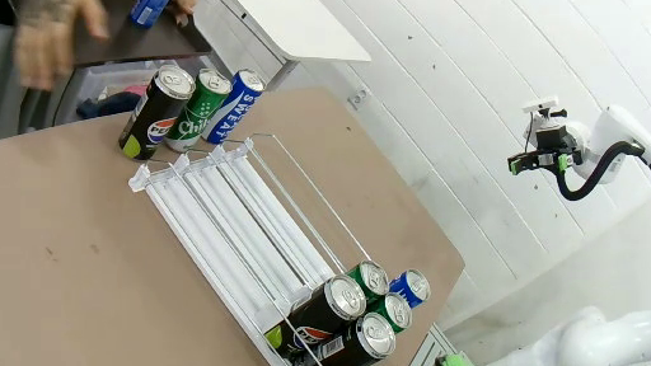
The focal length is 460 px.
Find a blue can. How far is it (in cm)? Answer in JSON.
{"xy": [411, 285], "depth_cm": 63.4}
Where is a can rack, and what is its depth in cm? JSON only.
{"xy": [239, 229], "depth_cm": 66.6}
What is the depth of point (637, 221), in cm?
165.2
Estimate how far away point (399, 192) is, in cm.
110.3
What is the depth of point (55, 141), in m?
0.528
